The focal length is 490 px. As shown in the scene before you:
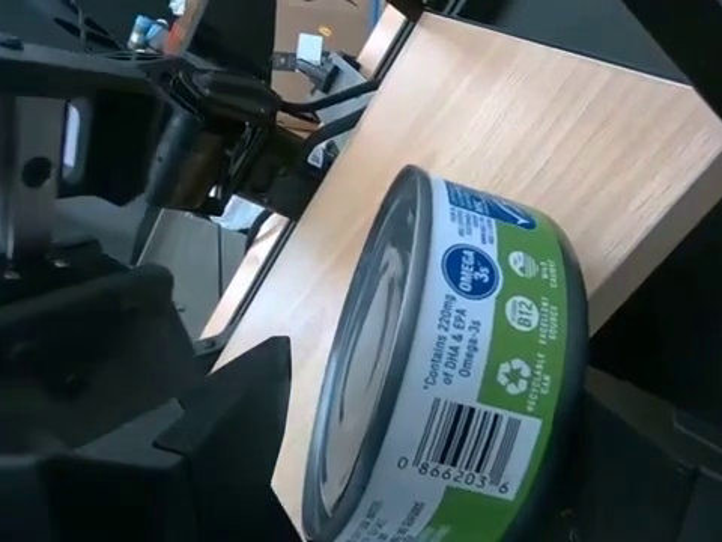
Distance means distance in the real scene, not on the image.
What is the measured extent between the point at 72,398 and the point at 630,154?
13.6 centimetres

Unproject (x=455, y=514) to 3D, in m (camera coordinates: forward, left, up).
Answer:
(0.082, -0.016, -0.041)

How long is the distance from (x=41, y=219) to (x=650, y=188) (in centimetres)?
13.8

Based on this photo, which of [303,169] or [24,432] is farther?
[303,169]

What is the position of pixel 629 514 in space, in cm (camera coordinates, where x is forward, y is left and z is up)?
(6.8, -3.8, -3.4)

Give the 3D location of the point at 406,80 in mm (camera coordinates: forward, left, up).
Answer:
(224, -21, 87)

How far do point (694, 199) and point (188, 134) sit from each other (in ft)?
0.904

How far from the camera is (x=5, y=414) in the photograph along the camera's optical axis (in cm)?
9.7

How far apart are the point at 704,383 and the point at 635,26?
0.431ft

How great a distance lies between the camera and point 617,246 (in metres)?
0.105

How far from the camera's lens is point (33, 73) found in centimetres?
10.2

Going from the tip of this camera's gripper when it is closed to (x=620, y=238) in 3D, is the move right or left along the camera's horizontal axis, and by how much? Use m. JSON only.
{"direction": "right", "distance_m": 0.044}

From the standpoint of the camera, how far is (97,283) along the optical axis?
11.8 cm

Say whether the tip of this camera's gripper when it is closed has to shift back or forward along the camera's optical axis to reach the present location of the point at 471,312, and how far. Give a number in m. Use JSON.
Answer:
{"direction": "back", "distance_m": 0.028}

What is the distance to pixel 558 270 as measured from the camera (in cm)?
9.0

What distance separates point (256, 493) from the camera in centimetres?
8.2

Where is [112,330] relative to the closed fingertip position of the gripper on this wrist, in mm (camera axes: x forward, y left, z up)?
(10, 72, 5)

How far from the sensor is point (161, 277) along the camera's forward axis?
13.2 centimetres

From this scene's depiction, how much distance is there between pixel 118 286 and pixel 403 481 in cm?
8.4

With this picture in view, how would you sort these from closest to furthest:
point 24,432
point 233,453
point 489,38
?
point 233,453 < point 24,432 < point 489,38

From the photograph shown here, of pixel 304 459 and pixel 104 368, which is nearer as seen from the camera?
pixel 104 368

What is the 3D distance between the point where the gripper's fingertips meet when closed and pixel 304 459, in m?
0.104

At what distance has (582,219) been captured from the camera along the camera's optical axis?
0.376ft

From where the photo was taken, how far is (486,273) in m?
0.085

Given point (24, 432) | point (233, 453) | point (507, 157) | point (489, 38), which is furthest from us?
point (489, 38)

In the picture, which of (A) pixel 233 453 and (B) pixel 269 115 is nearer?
(A) pixel 233 453
